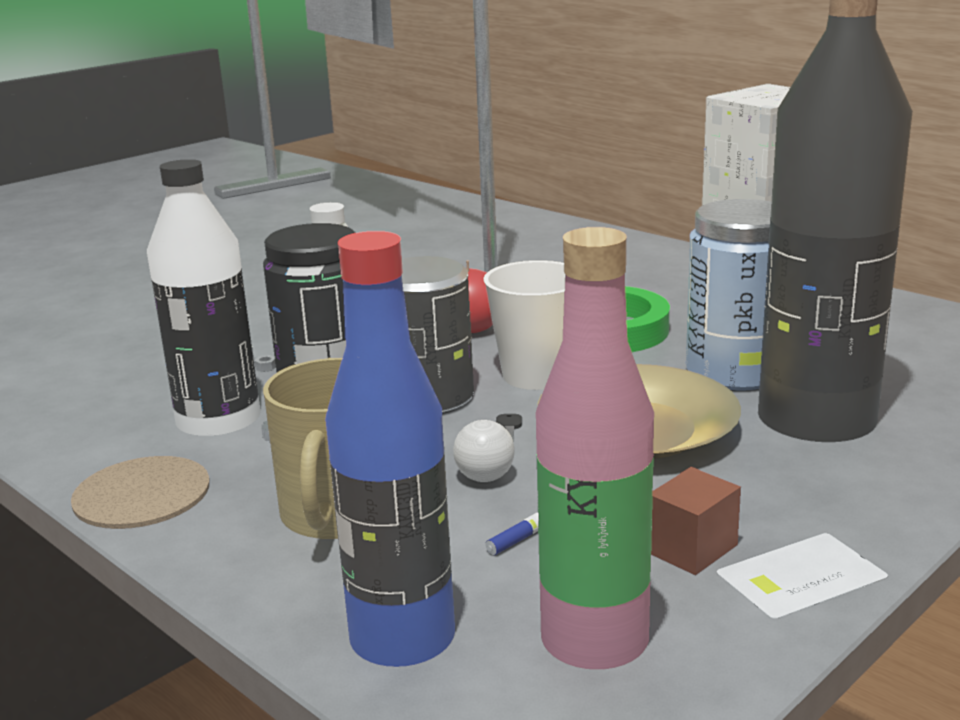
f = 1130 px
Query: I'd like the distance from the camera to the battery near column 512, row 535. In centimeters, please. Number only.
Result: 70.7
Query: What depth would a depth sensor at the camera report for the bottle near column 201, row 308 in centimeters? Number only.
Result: 82.9
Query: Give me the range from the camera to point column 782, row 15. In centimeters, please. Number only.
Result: 356.1
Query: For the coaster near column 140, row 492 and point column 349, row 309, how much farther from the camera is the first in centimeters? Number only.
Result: 23.8
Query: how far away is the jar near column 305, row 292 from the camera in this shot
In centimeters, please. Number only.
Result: 89.6
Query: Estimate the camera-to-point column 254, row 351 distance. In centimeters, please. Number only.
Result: 102.0
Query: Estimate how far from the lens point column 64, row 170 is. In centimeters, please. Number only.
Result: 168.7
